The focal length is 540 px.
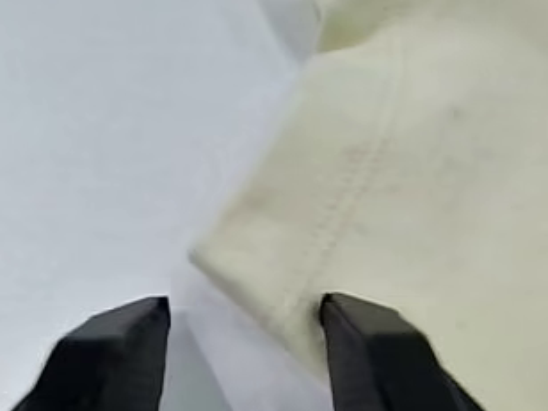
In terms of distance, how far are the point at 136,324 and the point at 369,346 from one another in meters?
0.034

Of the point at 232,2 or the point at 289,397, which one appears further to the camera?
the point at 232,2

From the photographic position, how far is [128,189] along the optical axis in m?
0.122

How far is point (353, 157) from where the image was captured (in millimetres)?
118

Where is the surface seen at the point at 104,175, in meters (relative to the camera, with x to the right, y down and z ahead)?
(-0.038, -0.006, 0.124)

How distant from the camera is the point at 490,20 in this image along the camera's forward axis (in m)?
0.137

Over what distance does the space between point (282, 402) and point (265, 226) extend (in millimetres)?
35

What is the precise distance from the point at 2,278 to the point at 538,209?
115 millimetres

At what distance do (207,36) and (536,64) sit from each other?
80mm

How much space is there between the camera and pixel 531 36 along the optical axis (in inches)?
5.37

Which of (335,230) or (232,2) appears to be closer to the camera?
(335,230)

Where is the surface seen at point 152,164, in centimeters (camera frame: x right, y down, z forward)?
(-2.7, -0.9, 12.5)

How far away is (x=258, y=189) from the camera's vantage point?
11.5cm

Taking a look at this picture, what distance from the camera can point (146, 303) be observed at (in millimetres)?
82

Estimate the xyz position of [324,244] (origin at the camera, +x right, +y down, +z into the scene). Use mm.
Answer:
(10, 8, 107)

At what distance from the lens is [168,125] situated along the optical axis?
131 millimetres

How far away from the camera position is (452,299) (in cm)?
10.6

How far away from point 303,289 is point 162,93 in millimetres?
64

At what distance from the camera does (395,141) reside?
0.120 m

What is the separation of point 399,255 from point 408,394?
0.049m
